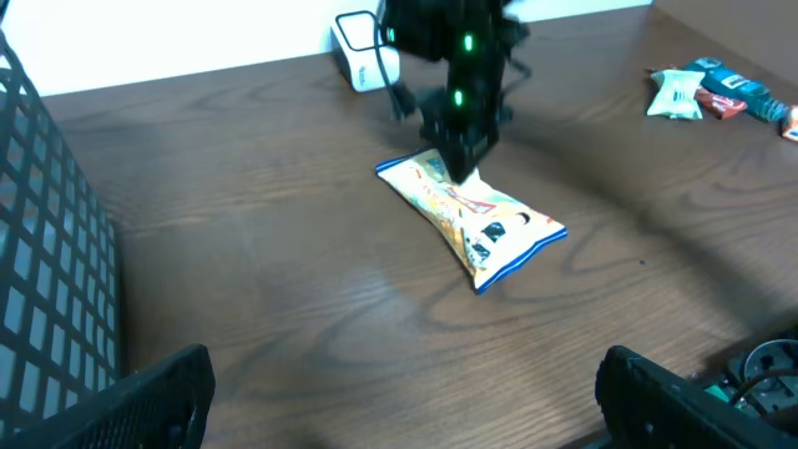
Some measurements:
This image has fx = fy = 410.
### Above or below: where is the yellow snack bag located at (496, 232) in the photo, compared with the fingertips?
The yellow snack bag located at (496, 232) appears above the fingertips in the photo.

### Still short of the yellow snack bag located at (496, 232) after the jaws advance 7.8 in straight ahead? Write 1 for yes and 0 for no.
1

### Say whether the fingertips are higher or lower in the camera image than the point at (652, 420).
In the camera image, the fingertips appear higher than the point at (652, 420).

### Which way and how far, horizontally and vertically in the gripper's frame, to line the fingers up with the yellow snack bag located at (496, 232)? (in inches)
It's 4.4 in right and 5.9 in down.

